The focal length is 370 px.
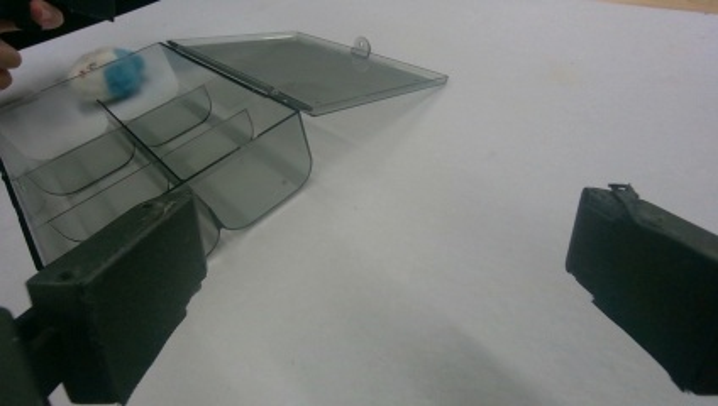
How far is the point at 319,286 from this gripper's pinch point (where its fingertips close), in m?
0.06

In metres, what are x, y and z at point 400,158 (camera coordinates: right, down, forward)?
(0.024, -0.026, 0.214)

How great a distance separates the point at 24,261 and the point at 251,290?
136mm

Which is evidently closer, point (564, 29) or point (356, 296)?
point (356, 296)

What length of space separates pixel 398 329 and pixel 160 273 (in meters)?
0.10

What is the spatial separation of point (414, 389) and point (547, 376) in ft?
0.15

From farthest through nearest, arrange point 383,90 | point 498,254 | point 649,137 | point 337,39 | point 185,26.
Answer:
point 185,26, point 337,39, point 383,90, point 649,137, point 498,254

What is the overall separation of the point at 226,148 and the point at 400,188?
123mm

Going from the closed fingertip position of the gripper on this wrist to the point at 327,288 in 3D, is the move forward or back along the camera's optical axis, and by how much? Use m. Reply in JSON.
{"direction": "forward", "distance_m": 0.047}

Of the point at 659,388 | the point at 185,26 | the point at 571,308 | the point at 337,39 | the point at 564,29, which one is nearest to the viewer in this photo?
the point at 659,388

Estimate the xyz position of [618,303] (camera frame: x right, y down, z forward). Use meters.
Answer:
(0.051, 0.020, 0.072)

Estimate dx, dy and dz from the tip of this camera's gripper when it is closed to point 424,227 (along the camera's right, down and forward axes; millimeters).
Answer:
(23, 5, 63)

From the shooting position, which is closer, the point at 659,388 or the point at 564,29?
the point at 659,388

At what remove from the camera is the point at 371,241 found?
6.88 inches

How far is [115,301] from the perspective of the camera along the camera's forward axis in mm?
60

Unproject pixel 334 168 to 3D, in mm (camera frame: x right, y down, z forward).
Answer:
(-14, -20, 215)

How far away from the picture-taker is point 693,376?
6.0 centimetres

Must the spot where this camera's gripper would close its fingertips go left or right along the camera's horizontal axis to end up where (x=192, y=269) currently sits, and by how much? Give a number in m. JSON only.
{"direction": "left", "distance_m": 0.046}

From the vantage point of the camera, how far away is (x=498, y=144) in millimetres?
210

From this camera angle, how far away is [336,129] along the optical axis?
0.24m

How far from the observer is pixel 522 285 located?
0.486ft

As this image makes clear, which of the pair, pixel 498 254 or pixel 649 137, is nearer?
pixel 498 254

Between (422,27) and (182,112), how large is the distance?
0.22 m

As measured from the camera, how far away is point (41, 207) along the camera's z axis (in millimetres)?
225

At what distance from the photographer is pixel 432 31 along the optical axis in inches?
12.97

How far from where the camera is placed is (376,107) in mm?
254

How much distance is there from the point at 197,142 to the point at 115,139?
71 millimetres
